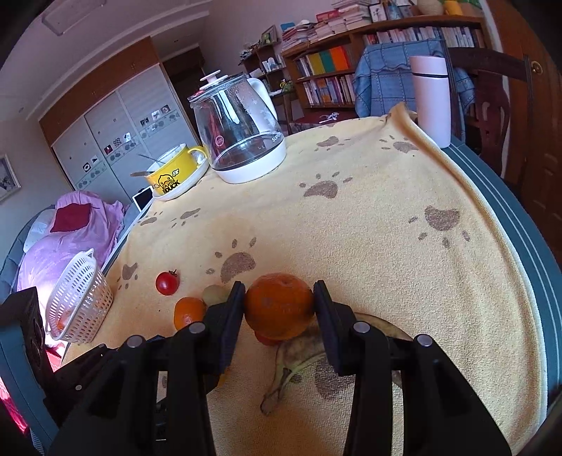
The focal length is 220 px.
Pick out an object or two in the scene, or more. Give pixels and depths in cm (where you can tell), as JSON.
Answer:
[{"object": "white basket", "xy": [78, 298]}, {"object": "pink tumbler", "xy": [431, 98], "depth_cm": 22.6}]

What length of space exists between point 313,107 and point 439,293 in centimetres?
192.4

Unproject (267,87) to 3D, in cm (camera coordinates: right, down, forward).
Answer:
(-13.2, -167.5, 211.1)

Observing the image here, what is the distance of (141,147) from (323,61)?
304.0 cm

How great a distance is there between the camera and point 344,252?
201mm

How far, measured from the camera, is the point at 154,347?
0.07 meters

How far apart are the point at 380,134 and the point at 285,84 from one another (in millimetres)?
2167

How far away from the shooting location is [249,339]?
169 mm

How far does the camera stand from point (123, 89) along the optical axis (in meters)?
2.20

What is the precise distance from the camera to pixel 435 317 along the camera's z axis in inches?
4.84

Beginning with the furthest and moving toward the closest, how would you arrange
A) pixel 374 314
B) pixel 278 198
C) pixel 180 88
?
pixel 180 88, pixel 278 198, pixel 374 314

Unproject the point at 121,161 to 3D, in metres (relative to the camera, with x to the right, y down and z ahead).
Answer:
(-2.612, -1.159, 2.741)

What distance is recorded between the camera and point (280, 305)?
10.4cm

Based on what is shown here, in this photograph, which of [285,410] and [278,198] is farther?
[278,198]

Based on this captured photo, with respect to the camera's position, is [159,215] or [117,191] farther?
[117,191]

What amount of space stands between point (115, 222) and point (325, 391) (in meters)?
2.20

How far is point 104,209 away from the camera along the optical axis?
64.33 inches

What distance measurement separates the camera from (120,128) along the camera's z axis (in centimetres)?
249.7
